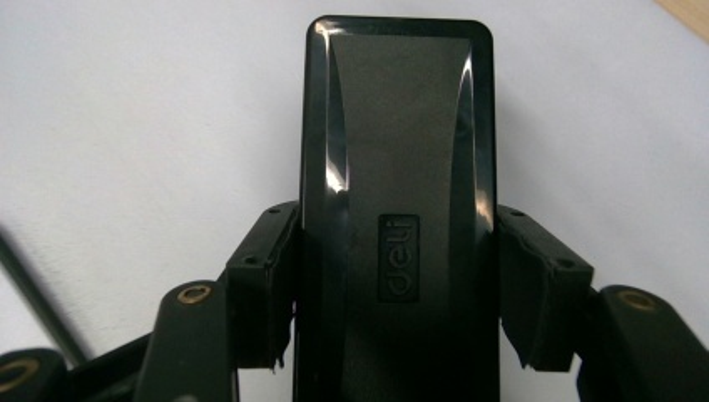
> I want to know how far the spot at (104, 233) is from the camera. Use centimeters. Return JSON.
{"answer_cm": 13.4}
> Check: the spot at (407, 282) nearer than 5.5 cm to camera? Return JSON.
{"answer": false}
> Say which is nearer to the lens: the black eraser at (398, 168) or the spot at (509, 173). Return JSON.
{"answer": "black eraser at (398, 168)"}
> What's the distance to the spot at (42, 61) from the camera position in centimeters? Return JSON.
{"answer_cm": 15.0}
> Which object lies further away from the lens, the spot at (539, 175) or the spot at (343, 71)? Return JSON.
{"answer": "spot at (539, 175)"}
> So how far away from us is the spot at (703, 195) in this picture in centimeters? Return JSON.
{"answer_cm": 13.2}
